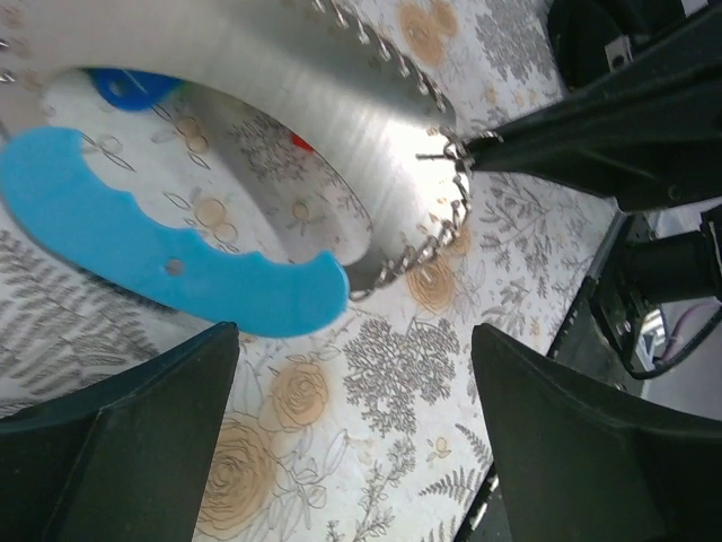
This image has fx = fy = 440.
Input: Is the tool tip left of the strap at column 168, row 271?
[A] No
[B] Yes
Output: A
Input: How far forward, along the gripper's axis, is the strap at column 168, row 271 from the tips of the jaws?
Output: 1.1 centimeters
